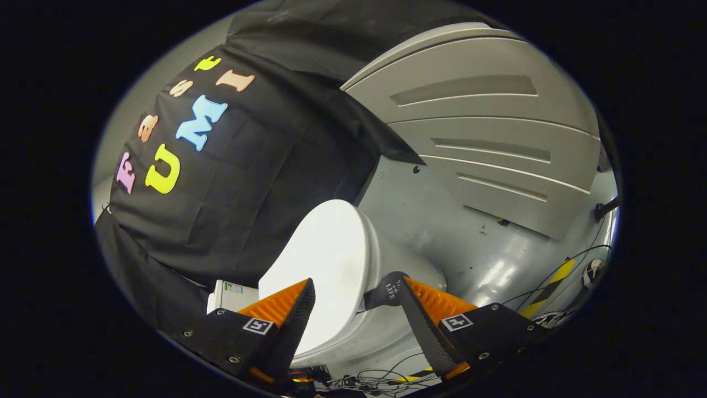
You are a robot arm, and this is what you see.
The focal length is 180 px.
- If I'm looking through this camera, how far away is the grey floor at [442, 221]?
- approximately 24.6 in
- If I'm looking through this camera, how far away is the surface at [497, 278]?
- approximately 14.7 in
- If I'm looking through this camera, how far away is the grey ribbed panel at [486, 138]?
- approximately 7.4 in
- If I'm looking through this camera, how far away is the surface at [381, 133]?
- approximately 41.0 in
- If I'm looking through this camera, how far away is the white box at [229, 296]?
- approximately 14.9 in
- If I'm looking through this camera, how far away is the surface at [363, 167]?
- approximately 49.3 in
